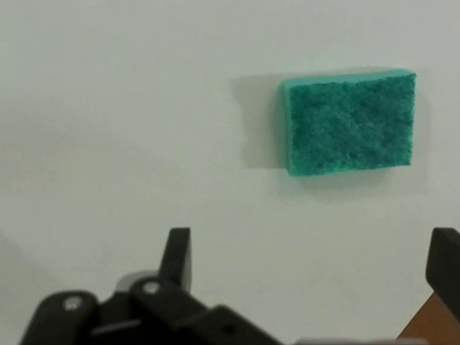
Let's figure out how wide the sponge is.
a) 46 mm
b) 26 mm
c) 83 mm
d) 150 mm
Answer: c
